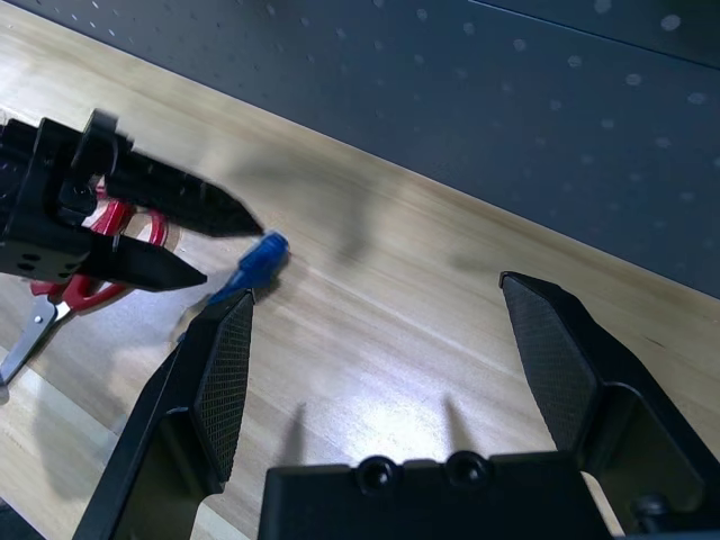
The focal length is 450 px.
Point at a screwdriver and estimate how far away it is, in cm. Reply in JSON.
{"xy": [255, 264], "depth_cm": 25.1}
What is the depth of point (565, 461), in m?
0.064
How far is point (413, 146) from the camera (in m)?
0.262
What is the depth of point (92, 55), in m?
0.357
